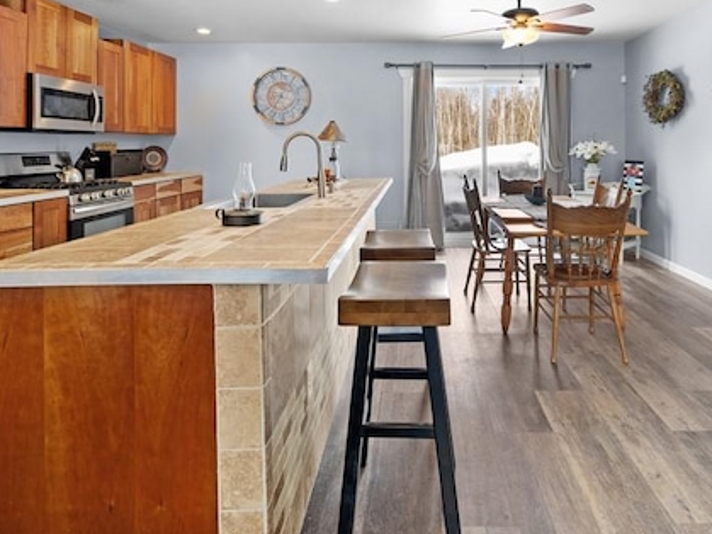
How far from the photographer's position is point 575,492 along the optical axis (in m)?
2.18

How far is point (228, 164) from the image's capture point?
751cm

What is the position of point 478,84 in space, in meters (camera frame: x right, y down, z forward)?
(1.43, -2.14, 7.38)

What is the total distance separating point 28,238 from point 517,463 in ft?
11.2

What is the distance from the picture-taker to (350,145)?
7464 mm

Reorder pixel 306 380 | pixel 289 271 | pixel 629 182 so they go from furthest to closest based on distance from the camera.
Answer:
pixel 629 182 → pixel 306 380 → pixel 289 271

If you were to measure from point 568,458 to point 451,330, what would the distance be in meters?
1.80

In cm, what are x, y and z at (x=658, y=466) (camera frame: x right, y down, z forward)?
(111, 74, 232)

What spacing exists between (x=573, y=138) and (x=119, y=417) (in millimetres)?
6758

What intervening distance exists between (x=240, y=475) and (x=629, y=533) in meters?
1.19

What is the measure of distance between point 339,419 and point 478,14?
4.11 meters

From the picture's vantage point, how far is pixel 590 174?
6716 mm

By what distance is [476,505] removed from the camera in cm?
212

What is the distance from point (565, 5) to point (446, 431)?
15.0 feet

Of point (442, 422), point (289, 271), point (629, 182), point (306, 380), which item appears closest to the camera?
point (289, 271)

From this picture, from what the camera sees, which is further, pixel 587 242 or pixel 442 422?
pixel 587 242

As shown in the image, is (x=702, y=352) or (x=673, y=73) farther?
(x=673, y=73)

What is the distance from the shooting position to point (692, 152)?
5.53m

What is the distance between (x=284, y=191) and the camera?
3.96 m

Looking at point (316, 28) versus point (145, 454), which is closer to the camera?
point (145, 454)

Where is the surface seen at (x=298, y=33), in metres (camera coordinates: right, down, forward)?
(-0.59, -2.41, 6.65)

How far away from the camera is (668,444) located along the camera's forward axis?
2.49 metres

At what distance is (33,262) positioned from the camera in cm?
160
